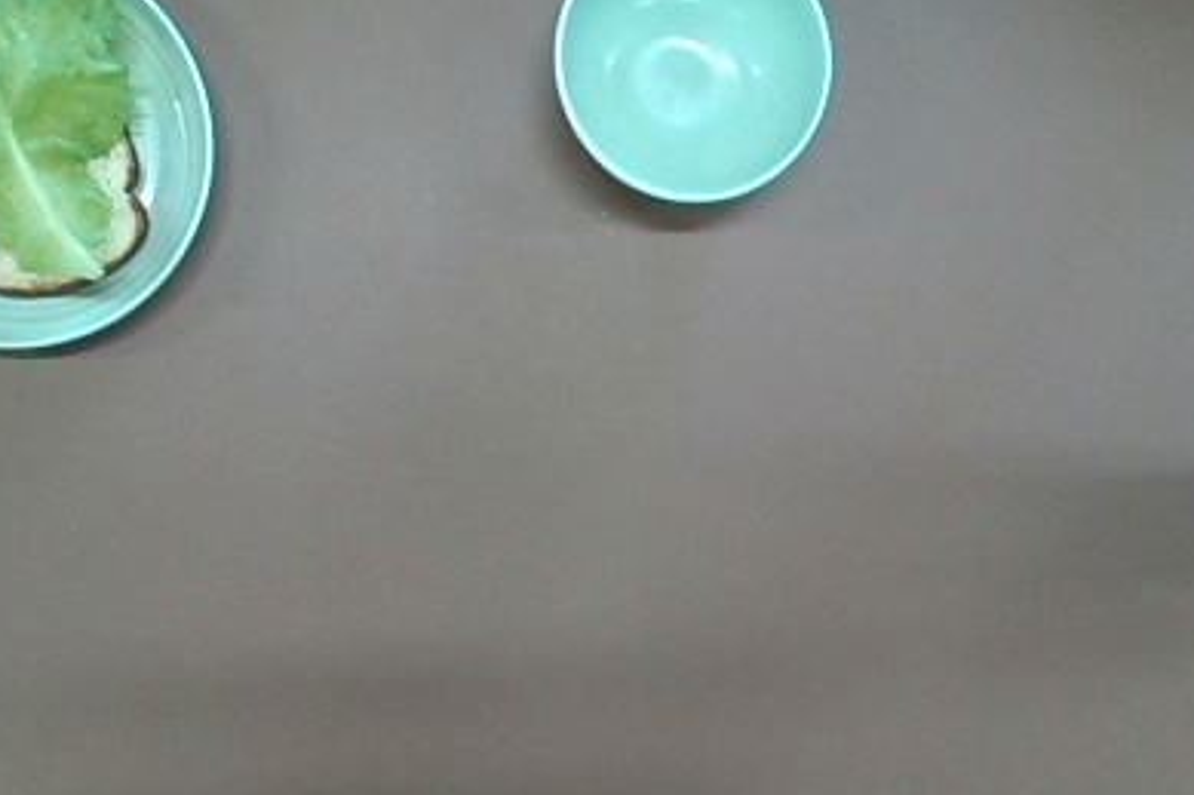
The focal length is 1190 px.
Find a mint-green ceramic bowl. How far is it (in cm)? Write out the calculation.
Location: (692, 44)
Edge pixels: (557, 59), (830, 59)
Size in the image = 830 - 557 = 273 px
Real size ~ 13.3 cm
Depth = focal length * real size / size in the image = 1190 * 13.3 / 273 = 58.0 cm
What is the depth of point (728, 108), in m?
0.61
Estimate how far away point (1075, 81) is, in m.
0.64
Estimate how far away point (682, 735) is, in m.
0.65
